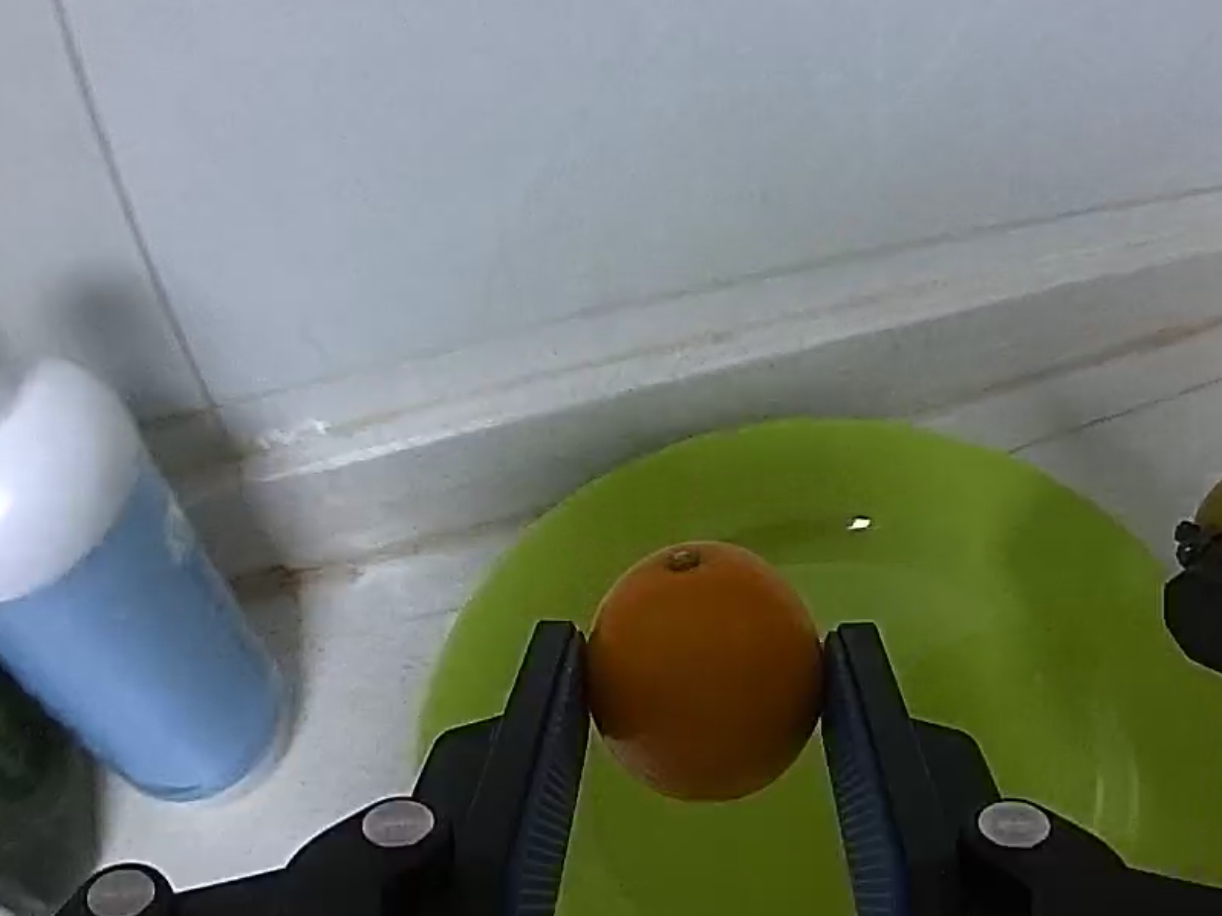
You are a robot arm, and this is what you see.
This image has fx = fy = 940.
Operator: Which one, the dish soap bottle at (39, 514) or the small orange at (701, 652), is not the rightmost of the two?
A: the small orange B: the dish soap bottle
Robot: B
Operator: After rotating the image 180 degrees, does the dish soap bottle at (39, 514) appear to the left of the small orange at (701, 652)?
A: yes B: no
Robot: B
